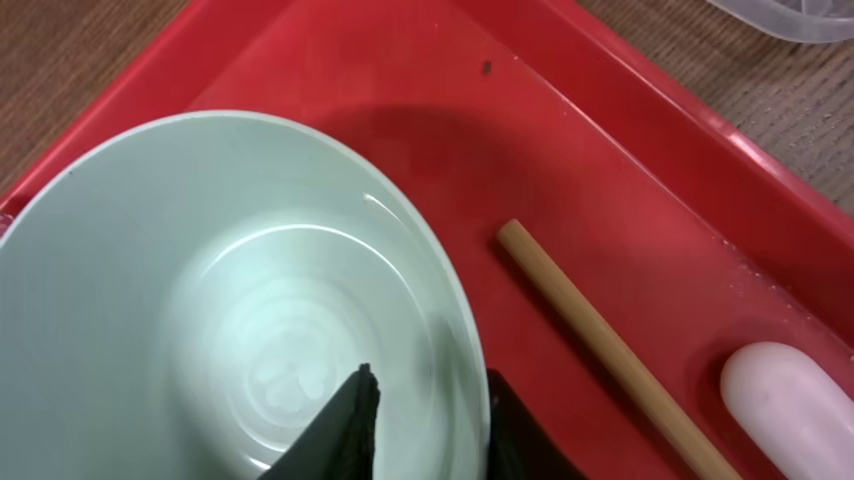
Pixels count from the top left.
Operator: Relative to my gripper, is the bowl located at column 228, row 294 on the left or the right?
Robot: Left, judging by the image.
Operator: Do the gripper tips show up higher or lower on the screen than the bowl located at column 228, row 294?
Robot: In the 2D image, the gripper tips appear lower than the bowl located at column 228, row 294.
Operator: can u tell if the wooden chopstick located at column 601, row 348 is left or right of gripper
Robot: Right.
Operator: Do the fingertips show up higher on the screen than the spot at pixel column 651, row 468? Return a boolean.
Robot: True.
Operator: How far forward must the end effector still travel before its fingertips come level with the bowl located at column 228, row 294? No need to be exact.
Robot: Approx. 4 centimetres.
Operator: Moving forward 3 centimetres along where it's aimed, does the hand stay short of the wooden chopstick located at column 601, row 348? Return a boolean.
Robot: False
